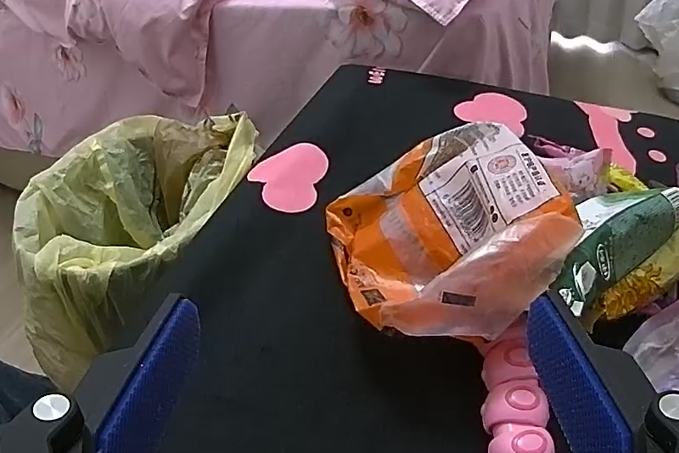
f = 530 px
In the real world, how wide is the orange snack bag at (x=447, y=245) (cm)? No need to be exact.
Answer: Looks like 12 cm.
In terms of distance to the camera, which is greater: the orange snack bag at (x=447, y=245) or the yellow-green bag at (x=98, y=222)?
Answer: It would be the yellow-green bag.
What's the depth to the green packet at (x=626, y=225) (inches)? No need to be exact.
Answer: That's 10 in.
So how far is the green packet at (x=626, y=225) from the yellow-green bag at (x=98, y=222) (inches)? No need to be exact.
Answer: About 18 in apart.
